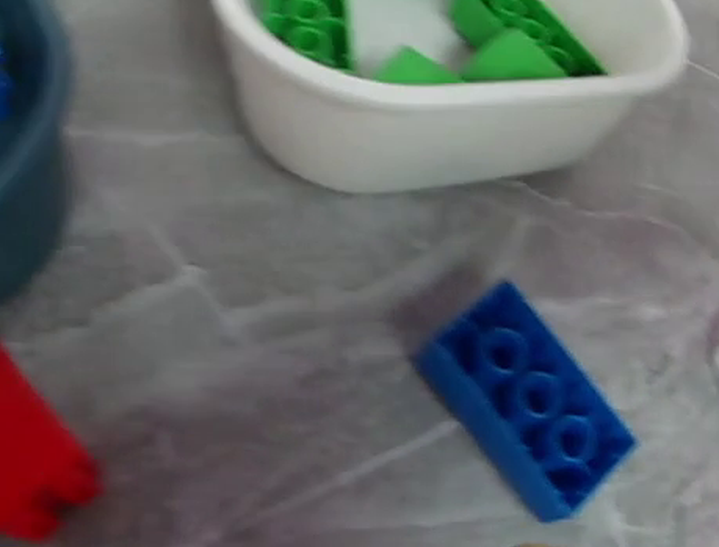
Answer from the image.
Kindly provide the distance between pixel (470, 546) and pixel (419, 262). Measure in inches. Answer in a sentence.
Answer:
It comes to 3.5 inches.
Does pixel (299, 276) appear deeper in the image than pixel (690, 86)?
Answer:
nope
Does pixel (419, 262) appear deeper in the image than pixel (459, 325)?
Answer:
yep
If I'm looking through this camera, how far away is pixel (470, 546)? Measure in inches. Tell me briefly.
Answer:
Estimated at 6.9 inches.
Need depth of pixel (68, 510) from the camera. Measure in inches. Tell me briefly.
Answer:
Around 6.2 inches.
